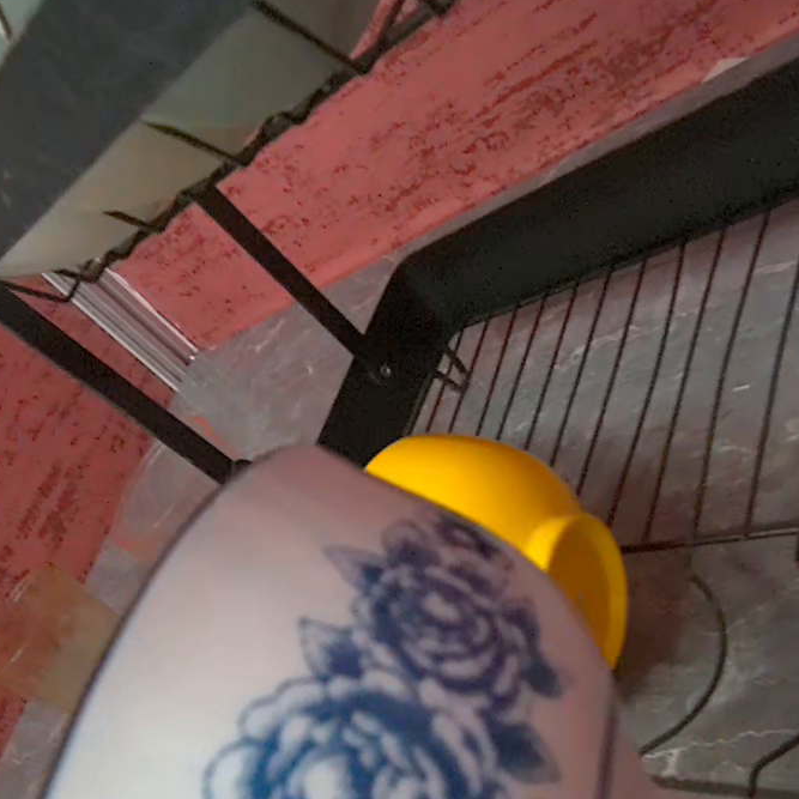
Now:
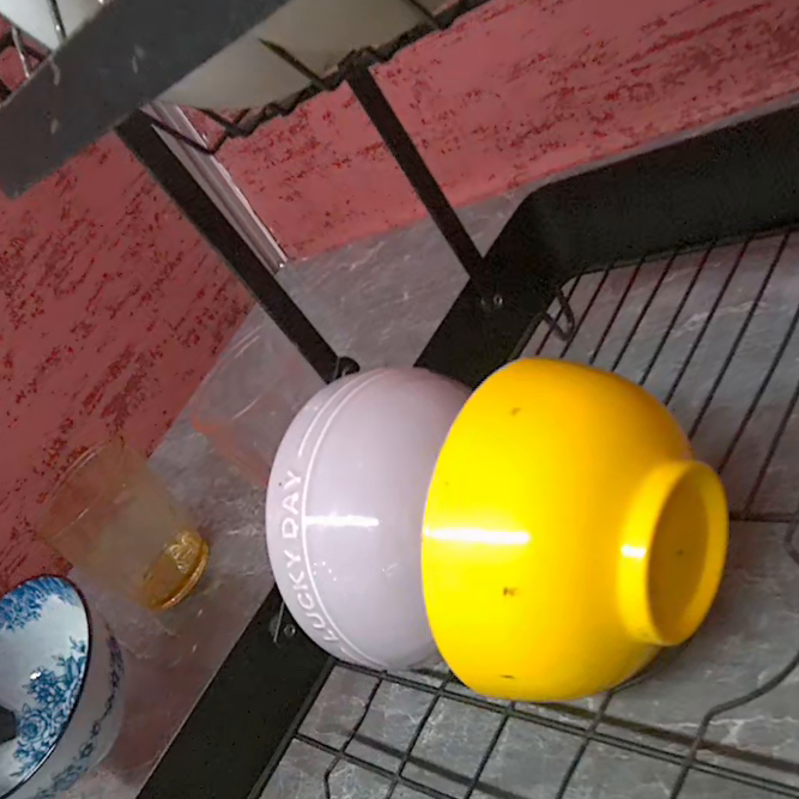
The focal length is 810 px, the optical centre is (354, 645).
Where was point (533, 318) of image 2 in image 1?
[424, 378]
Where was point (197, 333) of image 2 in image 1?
[121, 438]
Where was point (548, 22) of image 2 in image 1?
[395, 93]
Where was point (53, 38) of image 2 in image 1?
out of view
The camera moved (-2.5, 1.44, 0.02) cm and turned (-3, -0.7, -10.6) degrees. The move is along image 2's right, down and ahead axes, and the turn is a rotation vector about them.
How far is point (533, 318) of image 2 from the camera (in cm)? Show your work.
Same point in image 1: (424, 378)
Lens distortion: small, but non-square pixels can throw off triangulation
Estimated depth ≈ 42.3 cm
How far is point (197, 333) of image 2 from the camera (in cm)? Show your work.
Same point in image 1: (121, 438)
Lens distortion: small, but non-square pixels can throw off triangulation
Estimated depth ≈ 82.6 cm
